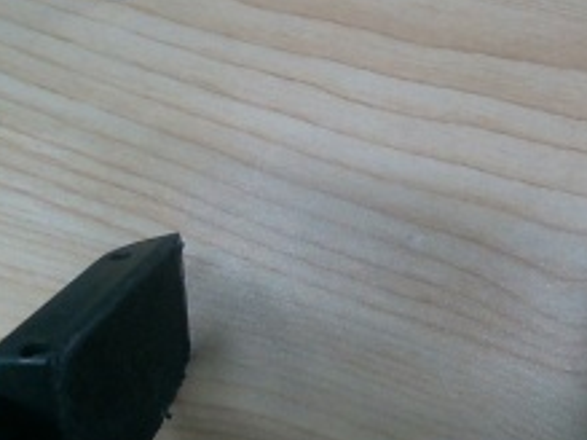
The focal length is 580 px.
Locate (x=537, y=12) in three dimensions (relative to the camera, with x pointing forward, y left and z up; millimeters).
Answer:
(137, -59, 51)

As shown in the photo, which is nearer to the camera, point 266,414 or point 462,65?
point 266,414

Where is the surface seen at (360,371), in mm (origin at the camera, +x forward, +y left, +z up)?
(99, -12, -26)

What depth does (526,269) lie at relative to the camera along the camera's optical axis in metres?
0.105

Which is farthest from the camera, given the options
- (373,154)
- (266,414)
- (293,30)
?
(293,30)

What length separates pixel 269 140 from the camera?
0.414 feet

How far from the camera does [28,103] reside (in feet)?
0.455

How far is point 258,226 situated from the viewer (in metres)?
0.116

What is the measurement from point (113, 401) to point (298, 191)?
6.0 centimetres

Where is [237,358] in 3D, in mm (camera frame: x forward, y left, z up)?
(103, 10, -24)

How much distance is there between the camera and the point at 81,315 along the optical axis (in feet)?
0.222

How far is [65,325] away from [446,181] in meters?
0.078

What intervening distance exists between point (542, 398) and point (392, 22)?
92mm

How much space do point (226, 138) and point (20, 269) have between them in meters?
0.048

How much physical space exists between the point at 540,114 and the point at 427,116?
0.080ft

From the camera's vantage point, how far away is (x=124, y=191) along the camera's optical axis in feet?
0.406

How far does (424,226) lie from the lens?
0.112 meters

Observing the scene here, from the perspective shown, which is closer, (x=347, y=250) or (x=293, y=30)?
(x=347, y=250)

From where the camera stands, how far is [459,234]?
11.0cm

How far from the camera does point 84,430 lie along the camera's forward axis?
2.51 inches

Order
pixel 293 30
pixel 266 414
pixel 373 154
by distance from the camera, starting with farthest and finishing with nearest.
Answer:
pixel 293 30 > pixel 373 154 > pixel 266 414

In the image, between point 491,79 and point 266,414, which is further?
point 491,79

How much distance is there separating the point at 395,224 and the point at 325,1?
0.212ft
